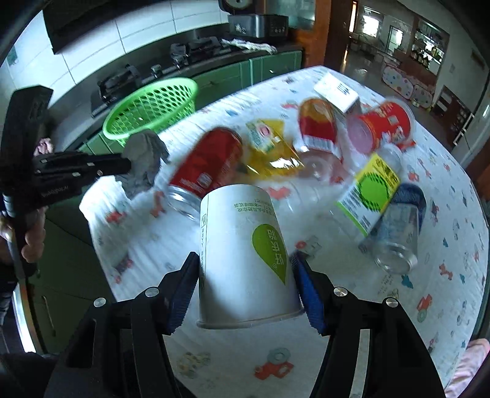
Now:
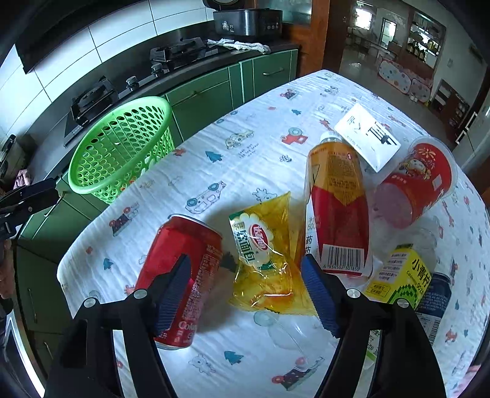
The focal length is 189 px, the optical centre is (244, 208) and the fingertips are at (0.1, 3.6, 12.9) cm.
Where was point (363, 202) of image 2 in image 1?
[332, 122]
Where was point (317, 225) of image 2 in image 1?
[301, 131]
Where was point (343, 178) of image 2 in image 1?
[318, 112]
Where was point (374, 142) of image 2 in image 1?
[339, 94]
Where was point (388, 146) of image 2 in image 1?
[349, 95]
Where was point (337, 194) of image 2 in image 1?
[314, 117]
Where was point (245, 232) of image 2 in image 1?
[255, 130]
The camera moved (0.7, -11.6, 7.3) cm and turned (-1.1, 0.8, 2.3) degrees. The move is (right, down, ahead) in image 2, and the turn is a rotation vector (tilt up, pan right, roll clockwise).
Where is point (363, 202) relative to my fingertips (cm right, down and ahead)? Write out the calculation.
In image 1: (332, 122)
Lens distortion: too large to triangulate
Estimated depth: about 14.0 cm
Right of the camera: about 10.3 cm
Down from the camera: about -0.5 cm
Offset = (right, down, depth) - fingertips = (10.3, -0.5, 14.0) - (0.1, 3.6, 12.9) = (10.2, -4.1, 1.1) cm
Would closing now pinch that exact spot? no
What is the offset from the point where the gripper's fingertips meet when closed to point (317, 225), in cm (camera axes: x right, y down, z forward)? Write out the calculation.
In image 1: (301, 131)
Lens distortion: too large to triangulate
Estimated depth: about 13.7 cm
Right of the camera: about 5.6 cm
Down from the camera: about 1.3 cm
Offset = (right, down, depth) - fingertips = (5.6, 1.3, 13.7) - (0.1, 3.6, 12.9) = (5.5, -2.3, 0.8) cm
Would closing now pinch that exact spot? no
